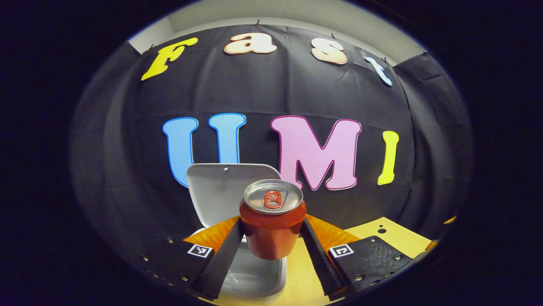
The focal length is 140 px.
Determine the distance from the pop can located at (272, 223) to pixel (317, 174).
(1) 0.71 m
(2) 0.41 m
2
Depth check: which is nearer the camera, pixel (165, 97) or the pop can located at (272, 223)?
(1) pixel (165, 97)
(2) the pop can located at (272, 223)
2
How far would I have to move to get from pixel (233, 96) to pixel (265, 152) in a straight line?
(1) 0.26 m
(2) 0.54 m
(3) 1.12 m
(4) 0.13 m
1
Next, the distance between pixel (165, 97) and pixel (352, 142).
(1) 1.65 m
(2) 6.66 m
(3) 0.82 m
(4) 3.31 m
3
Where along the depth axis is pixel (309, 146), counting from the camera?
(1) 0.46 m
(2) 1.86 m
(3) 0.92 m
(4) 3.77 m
1
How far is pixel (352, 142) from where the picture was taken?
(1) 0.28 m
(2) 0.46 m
2
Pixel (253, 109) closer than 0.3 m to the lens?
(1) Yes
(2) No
2
